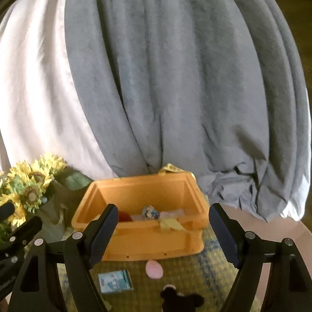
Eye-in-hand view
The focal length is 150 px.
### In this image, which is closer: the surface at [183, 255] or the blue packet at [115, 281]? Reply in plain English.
When the surface at [183, 255] and the blue packet at [115, 281] are compared by distance to the camera, the closer is the blue packet at [115, 281].

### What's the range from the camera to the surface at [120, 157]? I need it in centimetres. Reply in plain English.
The surface at [120, 157] lies at roughly 41.4 centimetres from the camera.

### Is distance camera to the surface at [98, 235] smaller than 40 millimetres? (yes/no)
no

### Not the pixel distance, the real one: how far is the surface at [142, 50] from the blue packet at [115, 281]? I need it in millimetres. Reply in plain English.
Straight-line distance, the surface at [142, 50] to the blue packet at [115, 281]: 539 millimetres.

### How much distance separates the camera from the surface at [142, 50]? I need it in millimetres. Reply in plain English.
The distance from the camera to the surface at [142, 50] is 303 millimetres.

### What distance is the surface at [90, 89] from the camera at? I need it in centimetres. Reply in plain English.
The z-distance from the camera to the surface at [90, 89] is 33.4 centimetres.

